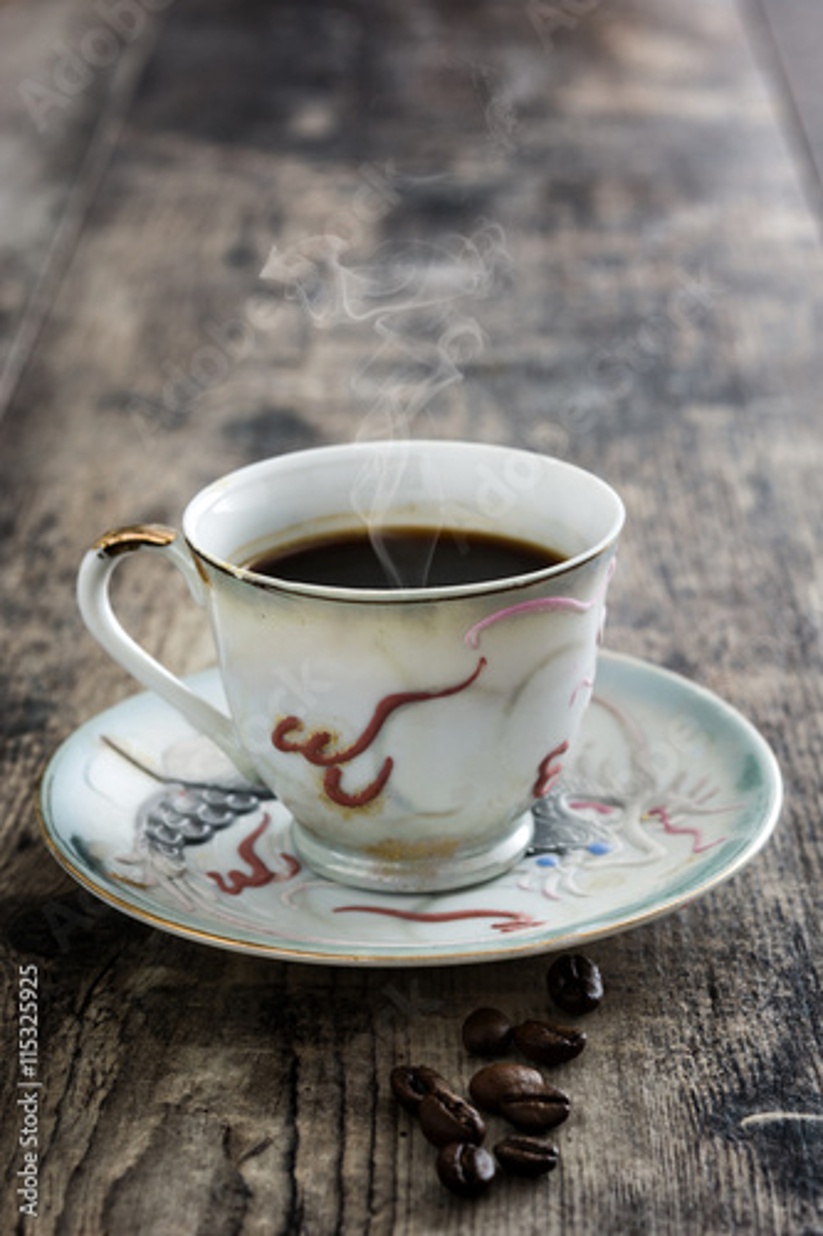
Query: How far away from the viewer does the cup rim at 396,592 sit?
A: 35.9 inches B: 16.6 inches C: 11.3 inches D: 24.4 inches
Result: B: 16.6 inches
Query: For a two-finger grasp, how wide is the white porcelain cup at 391,663?
A: 3.3 inches B: 0.8 inches C: 7.0 inches D: 1.6 inches
Result: A: 3.3 inches
Query: Which one's longer overall, the roasted coffee bean at 505,1083 or the saucer at 562,896?
A: the roasted coffee bean B: the saucer
Result: B: the saucer
